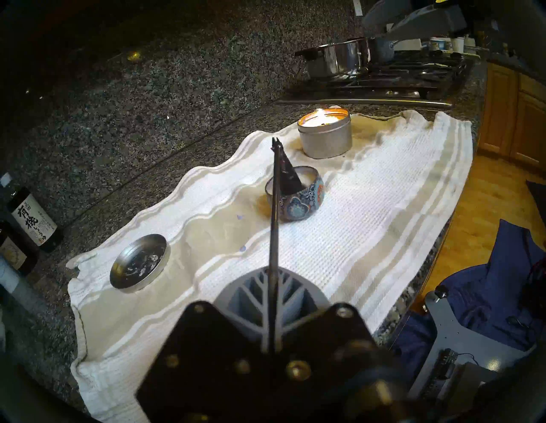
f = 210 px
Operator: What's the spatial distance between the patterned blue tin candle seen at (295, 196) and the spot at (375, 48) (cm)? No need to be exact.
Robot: 82 centimetres
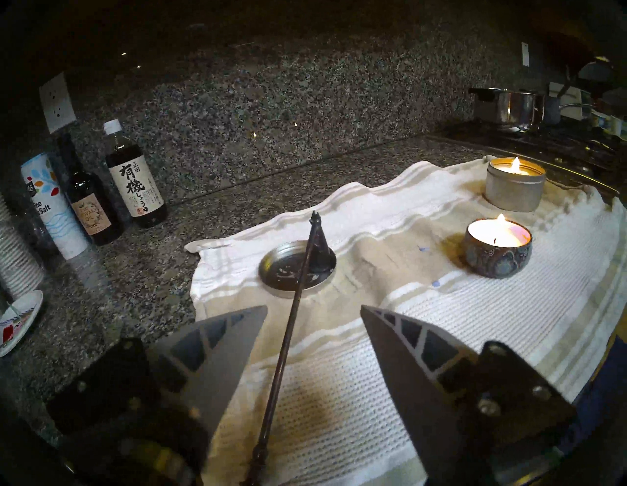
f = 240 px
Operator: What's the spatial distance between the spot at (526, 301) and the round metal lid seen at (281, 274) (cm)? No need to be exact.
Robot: 22 centimetres
